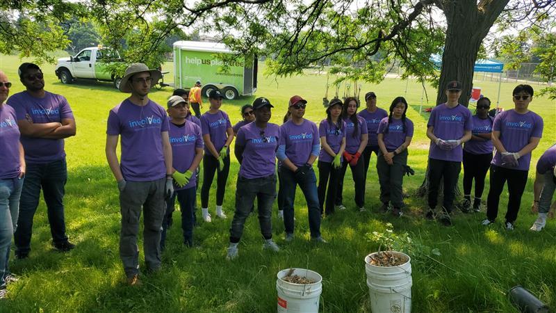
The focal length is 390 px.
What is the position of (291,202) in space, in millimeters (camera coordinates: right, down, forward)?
(171, 575, 4875)

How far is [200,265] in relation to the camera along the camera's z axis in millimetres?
4176

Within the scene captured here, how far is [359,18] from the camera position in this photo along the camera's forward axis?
862 centimetres

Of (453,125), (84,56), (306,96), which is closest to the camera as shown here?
(453,125)

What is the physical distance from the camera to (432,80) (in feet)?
26.7

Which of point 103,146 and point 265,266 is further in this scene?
point 103,146

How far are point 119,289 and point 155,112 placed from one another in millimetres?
1681

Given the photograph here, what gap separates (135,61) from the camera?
282 inches

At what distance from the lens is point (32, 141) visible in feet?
13.2

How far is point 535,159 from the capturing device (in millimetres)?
12164

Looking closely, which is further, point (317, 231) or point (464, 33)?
point (464, 33)

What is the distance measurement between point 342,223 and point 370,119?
2017 millimetres

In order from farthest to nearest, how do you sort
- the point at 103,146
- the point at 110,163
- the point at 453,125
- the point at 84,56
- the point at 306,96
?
the point at 306,96
the point at 84,56
the point at 103,146
the point at 453,125
the point at 110,163

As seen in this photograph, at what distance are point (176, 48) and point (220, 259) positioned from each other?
2053cm

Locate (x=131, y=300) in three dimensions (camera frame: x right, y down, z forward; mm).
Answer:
(-1308, 1283, 3453)

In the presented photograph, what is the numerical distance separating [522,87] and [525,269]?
8.83 feet

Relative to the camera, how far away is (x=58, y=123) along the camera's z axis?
409 centimetres

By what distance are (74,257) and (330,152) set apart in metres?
3.50

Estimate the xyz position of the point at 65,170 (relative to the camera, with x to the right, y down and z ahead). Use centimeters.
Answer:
(-243, 16, 442)

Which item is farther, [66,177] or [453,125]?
[453,125]

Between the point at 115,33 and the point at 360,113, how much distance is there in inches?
191

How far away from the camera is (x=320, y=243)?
4715 millimetres

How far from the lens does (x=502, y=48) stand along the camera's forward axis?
31.2 ft
